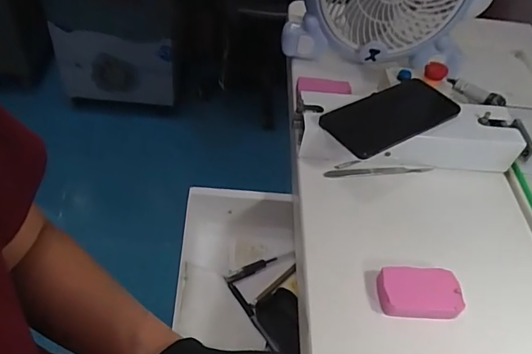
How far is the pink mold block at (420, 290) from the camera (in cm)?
41.1
